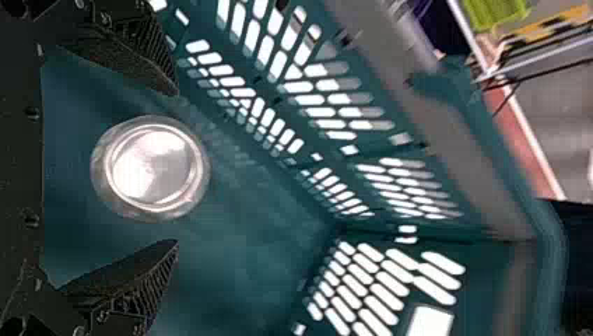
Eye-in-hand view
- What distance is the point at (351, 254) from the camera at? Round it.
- 14 inches
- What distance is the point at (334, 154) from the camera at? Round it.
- 11 inches
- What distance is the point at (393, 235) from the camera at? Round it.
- 13 inches
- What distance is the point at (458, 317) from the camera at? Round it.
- 9 inches
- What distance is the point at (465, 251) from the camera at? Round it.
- 10 inches
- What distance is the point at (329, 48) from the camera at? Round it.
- 7 inches
